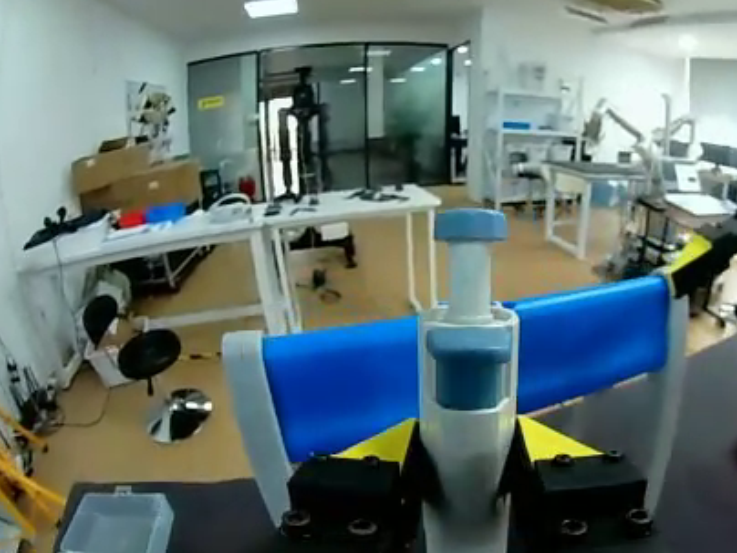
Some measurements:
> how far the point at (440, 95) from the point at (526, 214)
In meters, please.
The 3D distance between the point at (440, 95) and the point at (526, 214) comes to 2.51 metres.
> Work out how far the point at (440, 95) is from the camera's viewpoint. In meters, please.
Seen from the camera, the point at (440, 95) lies at a depth of 5.34 metres.
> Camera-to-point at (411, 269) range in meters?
The point at (411, 269) appears at a camera distance of 2.33 metres.
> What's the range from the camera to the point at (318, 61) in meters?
In this image, the depth of the point at (318, 61) is roughly 4.98 metres.
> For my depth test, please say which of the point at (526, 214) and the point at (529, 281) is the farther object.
Of the point at (526, 214) and the point at (529, 281), the more distant from the viewpoint is the point at (526, 214).
